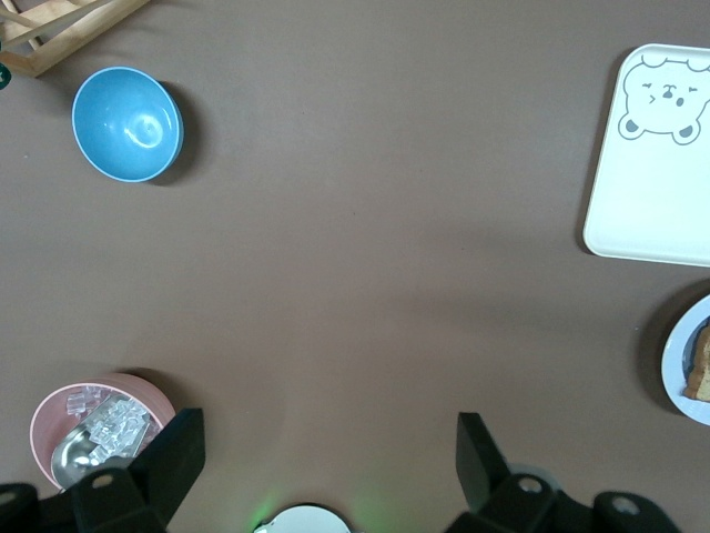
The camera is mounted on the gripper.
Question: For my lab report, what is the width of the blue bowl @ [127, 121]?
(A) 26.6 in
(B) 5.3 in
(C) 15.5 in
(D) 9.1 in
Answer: (B)

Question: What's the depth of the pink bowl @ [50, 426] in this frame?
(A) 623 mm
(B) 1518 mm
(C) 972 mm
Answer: (A)

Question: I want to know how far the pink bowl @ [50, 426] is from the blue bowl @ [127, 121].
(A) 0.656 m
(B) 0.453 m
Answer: (B)

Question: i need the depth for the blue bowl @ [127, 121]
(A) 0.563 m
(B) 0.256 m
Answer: (A)

